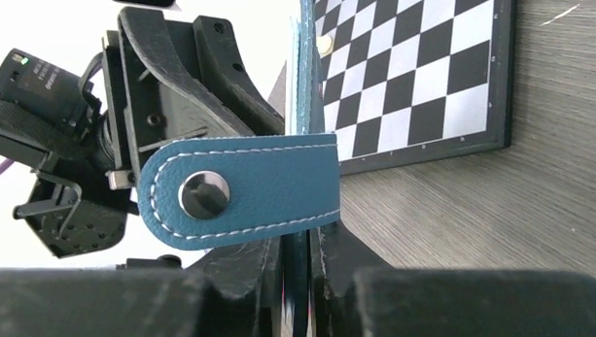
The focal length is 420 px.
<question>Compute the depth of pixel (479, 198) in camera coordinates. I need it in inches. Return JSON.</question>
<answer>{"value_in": 11.4}</answer>
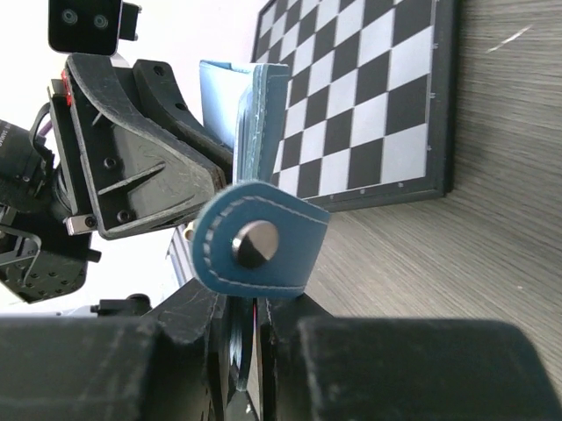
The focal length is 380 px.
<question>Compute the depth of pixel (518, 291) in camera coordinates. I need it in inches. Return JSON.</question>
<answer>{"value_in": 8.0}</answer>
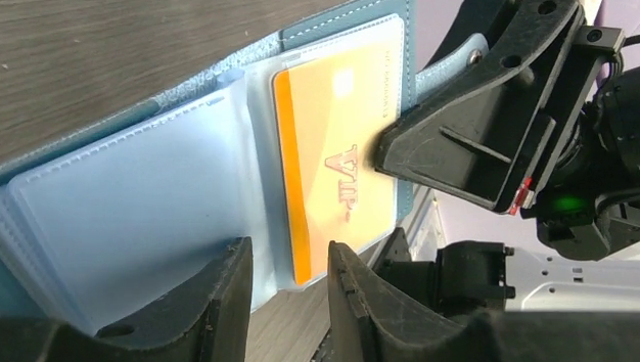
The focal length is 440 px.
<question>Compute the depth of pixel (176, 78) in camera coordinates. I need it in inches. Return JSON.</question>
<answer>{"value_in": 11.8}</answer>
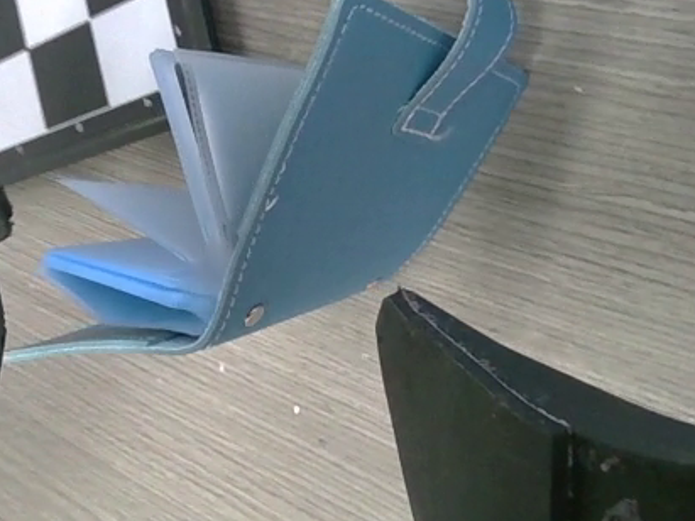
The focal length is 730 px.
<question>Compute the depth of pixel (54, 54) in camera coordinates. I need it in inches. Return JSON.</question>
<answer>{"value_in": 10.8}</answer>
